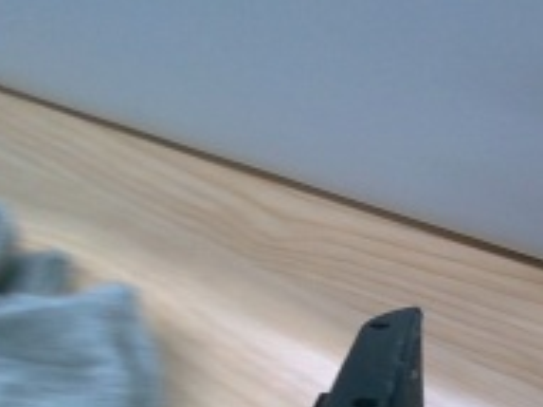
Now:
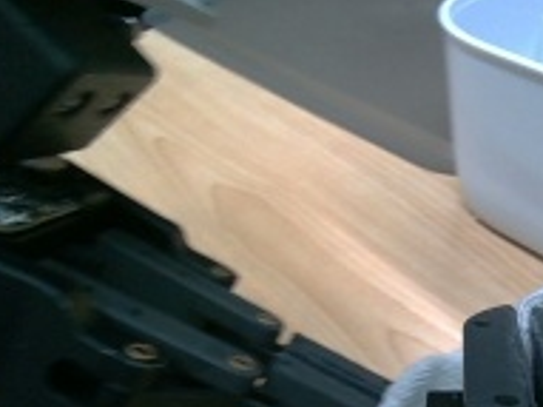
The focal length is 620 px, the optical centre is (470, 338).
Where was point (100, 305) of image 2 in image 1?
out of view
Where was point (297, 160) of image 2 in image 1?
out of view
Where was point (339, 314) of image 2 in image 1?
out of view
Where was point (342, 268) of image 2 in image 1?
out of view
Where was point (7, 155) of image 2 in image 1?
out of view
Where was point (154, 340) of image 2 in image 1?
out of view
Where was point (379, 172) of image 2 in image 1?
out of view
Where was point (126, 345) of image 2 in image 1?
out of view
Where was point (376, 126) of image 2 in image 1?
out of view
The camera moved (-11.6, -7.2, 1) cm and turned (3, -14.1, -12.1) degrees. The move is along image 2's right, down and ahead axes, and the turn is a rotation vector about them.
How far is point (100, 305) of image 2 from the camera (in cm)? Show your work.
Same point in image 1: out of view, so can't triangulate
Depth by eye ≈ 12.3 cm
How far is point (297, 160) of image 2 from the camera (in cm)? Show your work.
Same point in image 1: out of view, so can't triangulate
Depth by eye ≈ 29.6 cm
